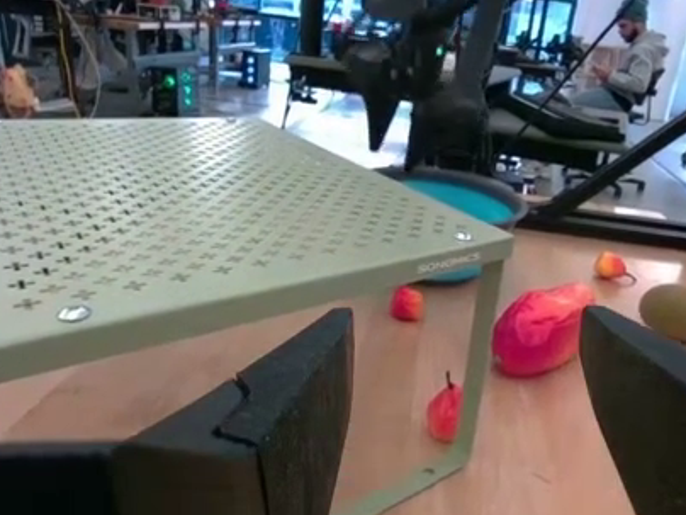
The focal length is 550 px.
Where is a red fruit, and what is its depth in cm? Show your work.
Pixel: (445, 405)
Opposite edges: (439, 440), (448, 372)
Apparent size = √((448 − 439)² + (440 − 372)²) = 69 px
Real size ≈ 4.2 cm
Depth = focal length × real size / apparent size = 550 × 4.2 / 69 = 33.5 cm
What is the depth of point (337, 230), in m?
0.266
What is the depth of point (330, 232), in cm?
26.2
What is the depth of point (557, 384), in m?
0.428
